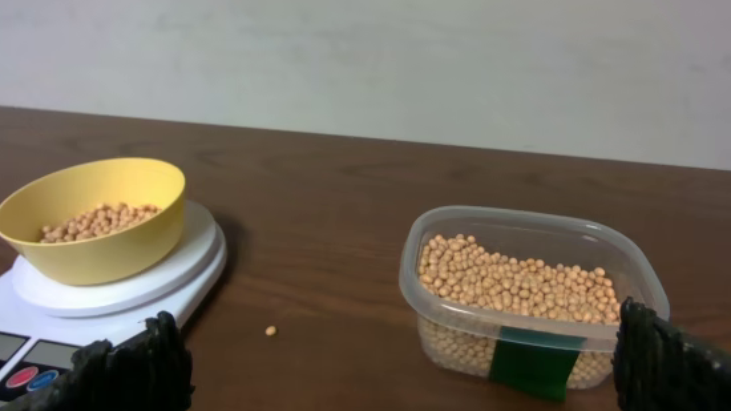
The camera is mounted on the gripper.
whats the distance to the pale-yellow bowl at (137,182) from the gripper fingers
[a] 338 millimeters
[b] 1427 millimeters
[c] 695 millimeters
[a]
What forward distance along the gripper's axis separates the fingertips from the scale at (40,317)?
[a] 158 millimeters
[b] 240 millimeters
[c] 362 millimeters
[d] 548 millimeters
[a]
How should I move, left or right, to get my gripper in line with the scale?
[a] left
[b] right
[a]
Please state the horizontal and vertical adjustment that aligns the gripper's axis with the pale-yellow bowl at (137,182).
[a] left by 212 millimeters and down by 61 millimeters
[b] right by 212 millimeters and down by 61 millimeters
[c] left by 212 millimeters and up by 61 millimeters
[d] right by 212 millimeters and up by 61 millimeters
[a]
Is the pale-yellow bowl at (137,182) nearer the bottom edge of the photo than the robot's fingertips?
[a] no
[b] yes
[a]
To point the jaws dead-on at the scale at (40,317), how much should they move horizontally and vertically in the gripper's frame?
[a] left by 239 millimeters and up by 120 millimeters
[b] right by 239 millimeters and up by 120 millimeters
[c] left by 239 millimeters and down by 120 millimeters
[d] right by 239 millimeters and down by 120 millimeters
[c]
